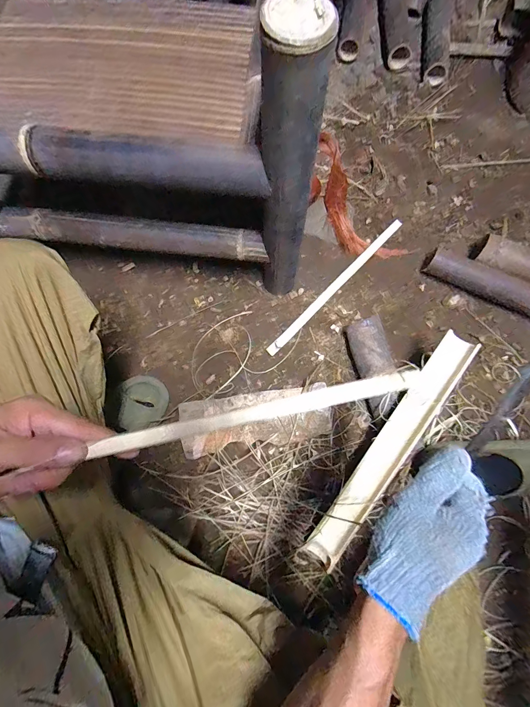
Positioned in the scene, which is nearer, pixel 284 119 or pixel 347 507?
pixel 284 119

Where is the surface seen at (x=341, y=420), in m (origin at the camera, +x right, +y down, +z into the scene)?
(0.159, 0.139, 0.645)

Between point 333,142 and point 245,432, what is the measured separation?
2.544 ft

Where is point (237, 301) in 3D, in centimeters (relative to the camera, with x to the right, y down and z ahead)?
(-6.5, -12.0, 72.7)

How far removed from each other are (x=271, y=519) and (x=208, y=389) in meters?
0.281

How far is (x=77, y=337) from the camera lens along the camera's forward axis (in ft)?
1.278

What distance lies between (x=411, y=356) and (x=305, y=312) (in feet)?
0.839

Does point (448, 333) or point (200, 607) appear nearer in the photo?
point (200, 607)

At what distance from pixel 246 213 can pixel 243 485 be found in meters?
0.706

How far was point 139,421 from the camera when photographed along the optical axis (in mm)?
613

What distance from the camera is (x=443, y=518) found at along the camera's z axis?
0.838 feet

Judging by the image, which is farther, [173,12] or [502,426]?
[502,426]

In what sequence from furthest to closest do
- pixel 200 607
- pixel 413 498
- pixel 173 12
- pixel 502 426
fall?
pixel 502 426
pixel 173 12
pixel 200 607
pixel 413 498

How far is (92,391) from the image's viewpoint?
16.43 inches

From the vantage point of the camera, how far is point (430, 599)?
25.2 cm

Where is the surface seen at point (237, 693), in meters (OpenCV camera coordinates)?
(-0.029, 0.353, 0.324)

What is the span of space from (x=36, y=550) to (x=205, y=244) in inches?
19.61

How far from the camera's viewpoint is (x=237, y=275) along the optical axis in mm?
740

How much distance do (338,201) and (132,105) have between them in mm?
495

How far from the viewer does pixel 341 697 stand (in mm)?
233

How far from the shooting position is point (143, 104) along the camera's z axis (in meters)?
0.447

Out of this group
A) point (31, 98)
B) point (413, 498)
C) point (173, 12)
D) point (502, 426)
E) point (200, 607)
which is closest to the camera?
point (413, 498)

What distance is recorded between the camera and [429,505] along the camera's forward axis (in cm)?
25.5
